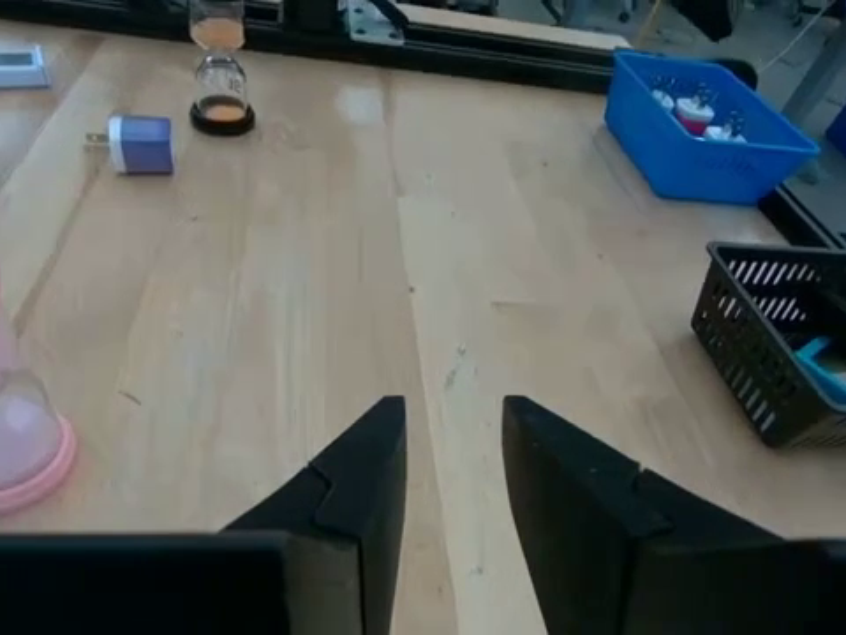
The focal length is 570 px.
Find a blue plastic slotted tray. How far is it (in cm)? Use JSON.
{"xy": [695, 168], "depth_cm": 42.2}
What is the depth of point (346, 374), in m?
0.28
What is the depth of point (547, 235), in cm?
38.4
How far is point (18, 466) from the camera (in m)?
0.21
